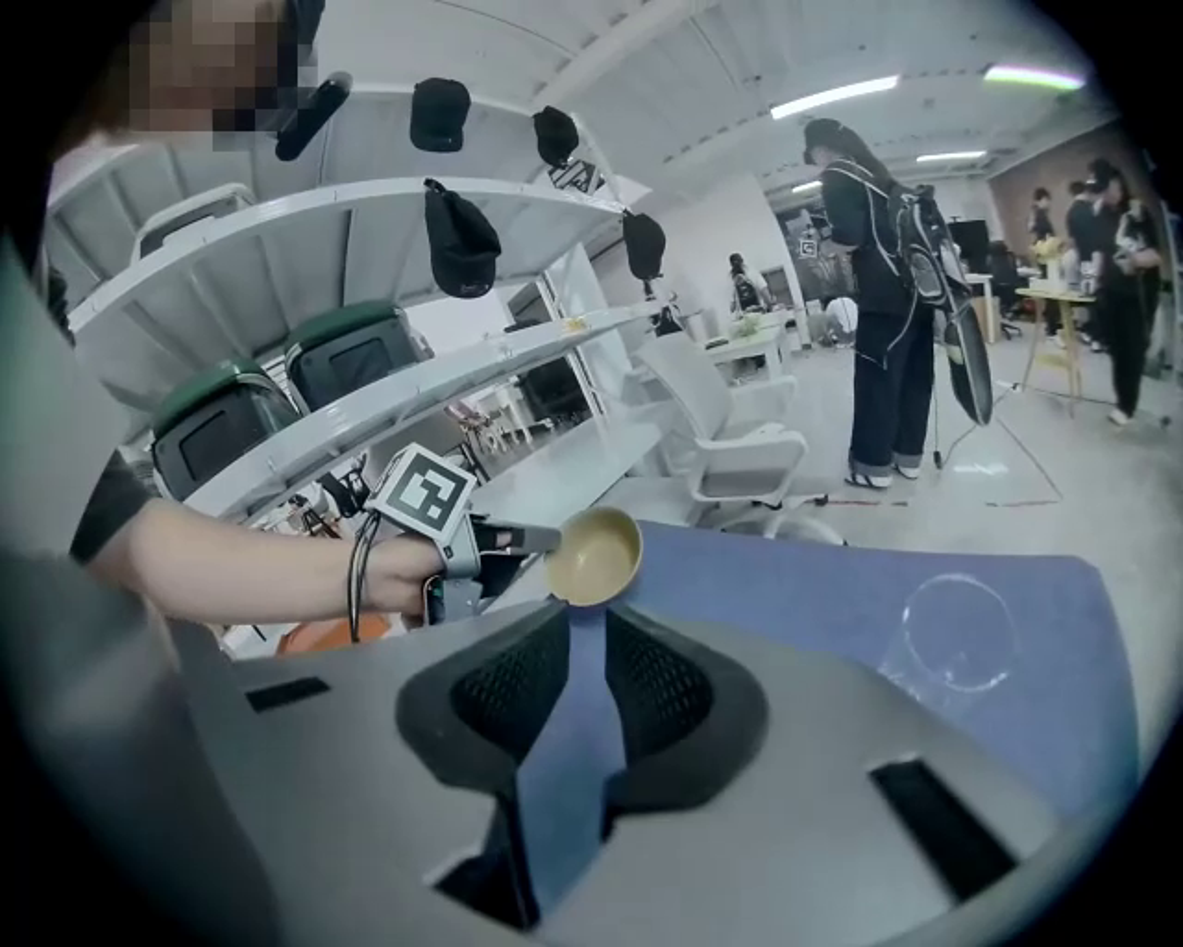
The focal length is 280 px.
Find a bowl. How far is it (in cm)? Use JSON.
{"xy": [597, 553], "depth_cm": 33.8}
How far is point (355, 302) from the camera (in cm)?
66.5
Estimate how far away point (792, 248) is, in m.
2.939
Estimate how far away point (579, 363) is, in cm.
153.1
